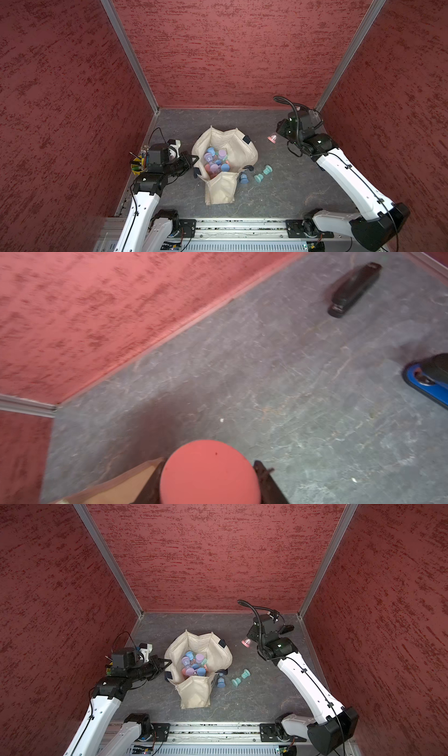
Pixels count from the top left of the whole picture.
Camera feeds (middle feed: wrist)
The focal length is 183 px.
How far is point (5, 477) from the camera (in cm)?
58.5
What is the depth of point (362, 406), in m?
0.301
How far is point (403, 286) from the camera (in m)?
0.334
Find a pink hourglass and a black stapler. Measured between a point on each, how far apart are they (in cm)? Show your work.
Pink hourglass: pixel (210, 486), depth ≈ 7.4 cm
Black stapler: pixel (355, 288), depth ≈ 33.7 cm
Gap across the image ≈ 33.1 cm
Depth gap = 33.7 - 7.4 = 26.3 cm
Total distance = √(gap across the image² + depth gap²) = √(33.1² + 26.3²) = 42.3 cm
